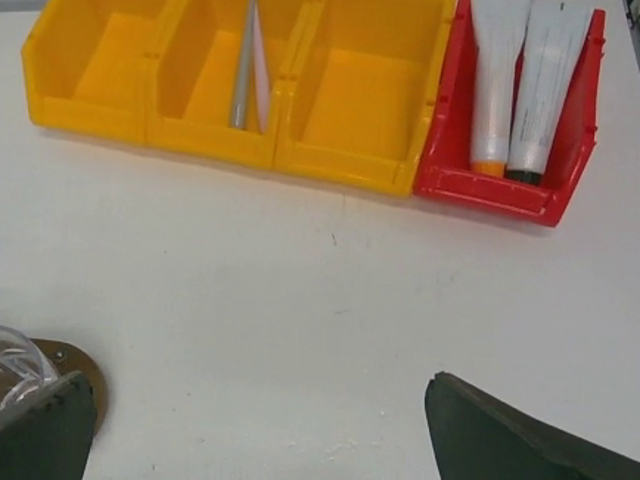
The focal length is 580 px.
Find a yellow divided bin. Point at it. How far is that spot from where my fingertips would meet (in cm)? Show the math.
Where the fingertips would meet: at (260, 385), depth ~ 14.9 cm
Yellow divided bin: at (367, 69), depth ~ 56.2 cm
Forward = object depth - fingertip depth = 56.2 - 14.9 = 41.3 cm
Right of the fingertips ~ 10.1 cm
Down from the fingertips ~ -26.2 cm
Straight-line distance = sqrt(forward**2 + right**2 + down**2) = sqrt(41.3**2 + 10.1**2 + (-26.2)**2) = 49.9 cm
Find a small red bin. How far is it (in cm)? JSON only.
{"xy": [446, 177], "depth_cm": 46.8}
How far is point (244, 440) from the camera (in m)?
0.45
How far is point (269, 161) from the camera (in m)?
0.50
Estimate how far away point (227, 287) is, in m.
0.50
